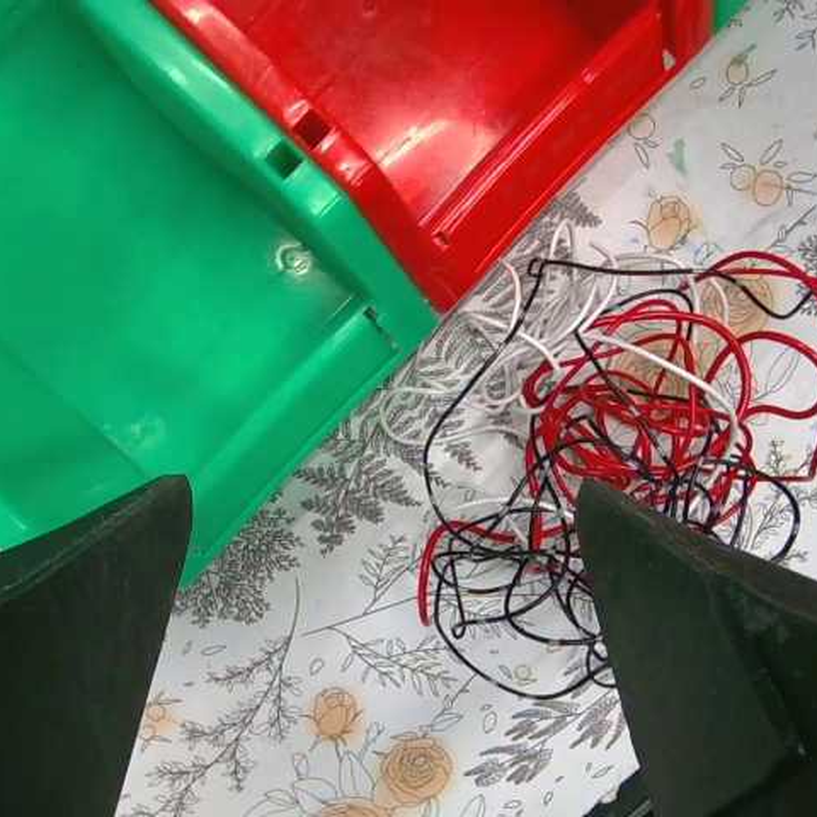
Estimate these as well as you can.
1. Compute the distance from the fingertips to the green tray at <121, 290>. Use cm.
About 13.7 centimetres
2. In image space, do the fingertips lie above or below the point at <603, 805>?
Above
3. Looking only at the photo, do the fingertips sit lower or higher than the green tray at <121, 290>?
Lower
